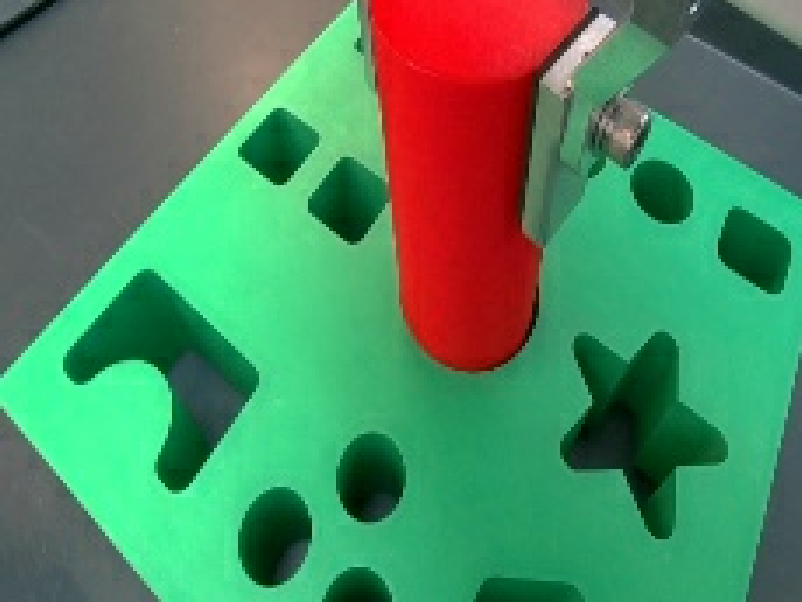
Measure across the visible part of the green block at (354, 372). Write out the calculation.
Physical size: about 24.1 cm
Edges: (90, 284), (764, 509)
Size in pixels = sqrt((764 - 90)^2 + (509 - 284)^2) = 711 px
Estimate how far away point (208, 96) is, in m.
0.307
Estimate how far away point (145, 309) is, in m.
0.211
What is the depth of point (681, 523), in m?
0.171
